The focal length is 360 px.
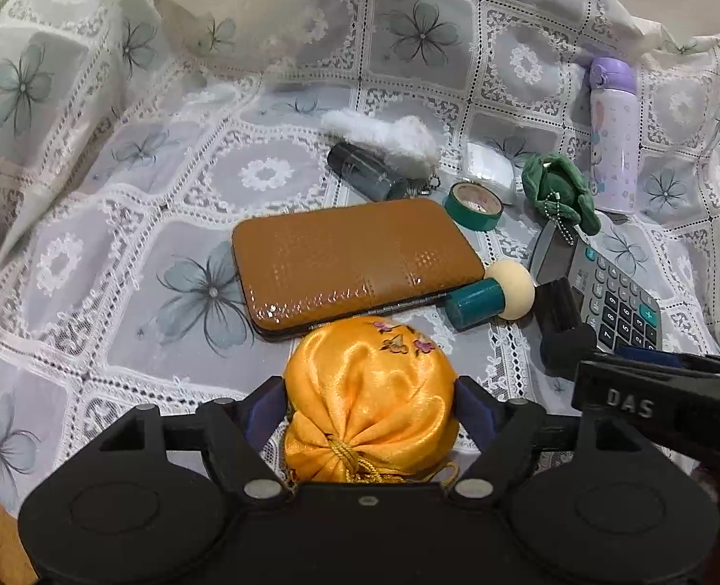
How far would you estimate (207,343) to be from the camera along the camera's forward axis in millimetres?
167

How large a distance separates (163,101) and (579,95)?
1.546 ft

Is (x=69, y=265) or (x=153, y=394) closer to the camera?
(x=153, y=394)

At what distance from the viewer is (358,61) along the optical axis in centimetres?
32.7

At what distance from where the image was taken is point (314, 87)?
14.09 inches

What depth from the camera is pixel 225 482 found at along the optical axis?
5.9cm

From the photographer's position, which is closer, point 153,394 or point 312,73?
point 153,394

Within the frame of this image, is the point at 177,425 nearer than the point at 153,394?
Yes

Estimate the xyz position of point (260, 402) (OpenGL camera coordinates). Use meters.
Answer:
(-0.032, -0.035, -0.108)

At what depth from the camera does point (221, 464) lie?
0.064 meters

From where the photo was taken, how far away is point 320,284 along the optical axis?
18.6 cm

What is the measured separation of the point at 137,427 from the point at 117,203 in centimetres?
20.0

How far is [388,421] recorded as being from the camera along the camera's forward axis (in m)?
0.107

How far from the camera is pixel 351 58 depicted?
0.327 metres

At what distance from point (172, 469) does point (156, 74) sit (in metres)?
0.413

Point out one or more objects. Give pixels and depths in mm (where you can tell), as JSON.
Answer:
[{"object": "orange satin drawstring pouch", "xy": [369, 395], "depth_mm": 113}, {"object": "lace tablecloth", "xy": [127, 255]}]

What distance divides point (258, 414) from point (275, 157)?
23.7cm

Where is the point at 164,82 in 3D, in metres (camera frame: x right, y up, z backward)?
(-0.222, 0.237, -0.309)
